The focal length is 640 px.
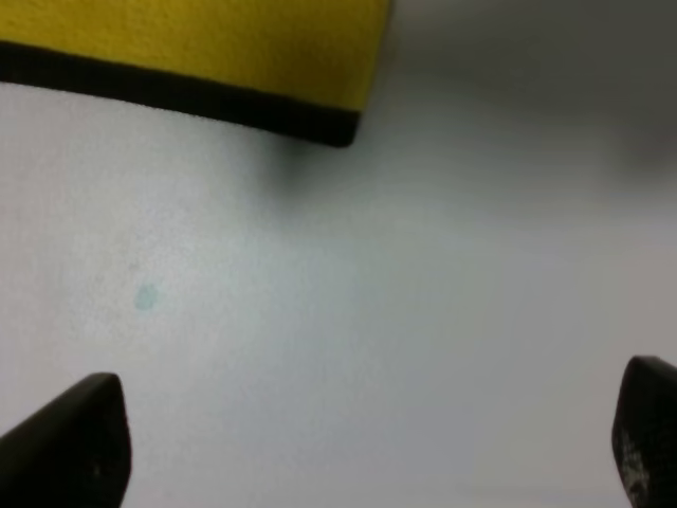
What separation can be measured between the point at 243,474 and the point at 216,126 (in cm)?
11.3

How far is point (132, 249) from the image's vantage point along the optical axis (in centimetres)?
19.1

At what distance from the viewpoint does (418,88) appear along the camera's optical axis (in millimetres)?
171

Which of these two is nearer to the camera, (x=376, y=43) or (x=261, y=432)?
(x=376, y=43)

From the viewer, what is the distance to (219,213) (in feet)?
0.610

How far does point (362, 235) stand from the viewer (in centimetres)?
18.6

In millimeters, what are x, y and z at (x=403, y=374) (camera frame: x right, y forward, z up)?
(20, 196, -38)

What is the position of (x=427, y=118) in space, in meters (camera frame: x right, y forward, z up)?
(0.024, 0.174, 0.036)

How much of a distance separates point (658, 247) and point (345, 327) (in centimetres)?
9.2

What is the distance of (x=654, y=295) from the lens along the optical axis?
188 millimetres

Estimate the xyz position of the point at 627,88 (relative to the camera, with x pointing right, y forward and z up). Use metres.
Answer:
(0.075, 0.169, 0.042)

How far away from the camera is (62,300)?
0.636ft

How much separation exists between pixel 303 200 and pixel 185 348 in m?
0.060

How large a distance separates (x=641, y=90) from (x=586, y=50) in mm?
18

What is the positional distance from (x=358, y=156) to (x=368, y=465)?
0.100m

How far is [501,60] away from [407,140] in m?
0.031

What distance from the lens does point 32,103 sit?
0.577ft

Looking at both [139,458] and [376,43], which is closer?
[376,43]

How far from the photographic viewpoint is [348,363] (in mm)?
198

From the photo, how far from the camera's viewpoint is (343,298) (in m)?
0.193
